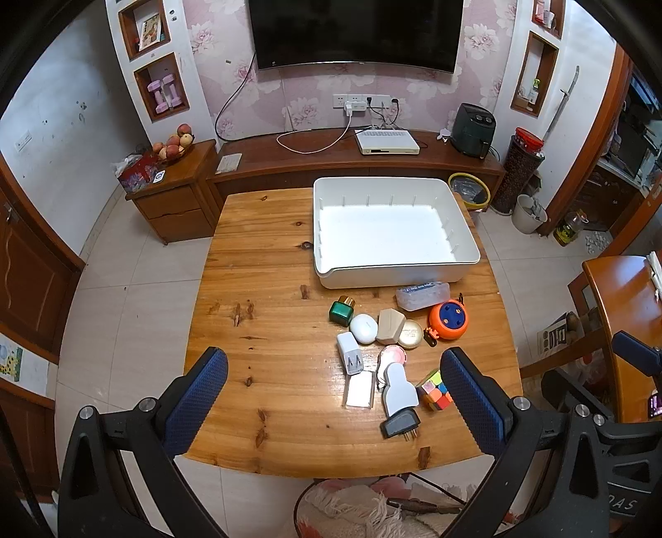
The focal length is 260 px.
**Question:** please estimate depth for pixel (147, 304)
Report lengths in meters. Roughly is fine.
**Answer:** ~1.19m

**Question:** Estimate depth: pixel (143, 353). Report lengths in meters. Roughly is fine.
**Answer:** ~1.04m

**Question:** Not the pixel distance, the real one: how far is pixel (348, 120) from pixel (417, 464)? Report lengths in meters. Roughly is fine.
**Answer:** ~1.61m

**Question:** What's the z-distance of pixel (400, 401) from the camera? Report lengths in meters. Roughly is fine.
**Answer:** ~0.35m

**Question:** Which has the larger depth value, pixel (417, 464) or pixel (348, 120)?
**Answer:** Pixel (348, 120)

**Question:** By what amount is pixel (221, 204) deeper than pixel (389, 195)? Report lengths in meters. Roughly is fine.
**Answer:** ~0.76m

